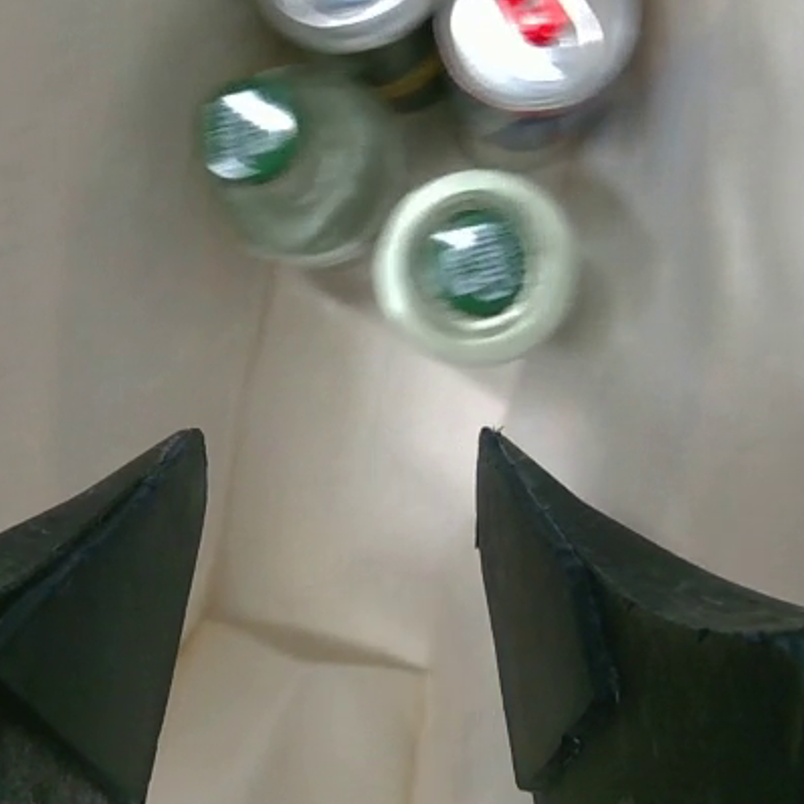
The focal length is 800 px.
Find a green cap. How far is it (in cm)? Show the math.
Location: (249, 118)
Edges: (251, 79), (251, 182)
Apparent size = 182 - 79 = 103 px
Real size ≈ 2.5 cm
Distance = focal length × real size / apparent size = 800 × 2.5 / 103 = 19.4 cm
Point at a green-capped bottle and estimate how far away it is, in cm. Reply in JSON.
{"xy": [302, 152], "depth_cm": 20.3}
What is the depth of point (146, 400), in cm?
28.0
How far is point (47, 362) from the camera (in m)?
0.218
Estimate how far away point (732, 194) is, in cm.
18.1
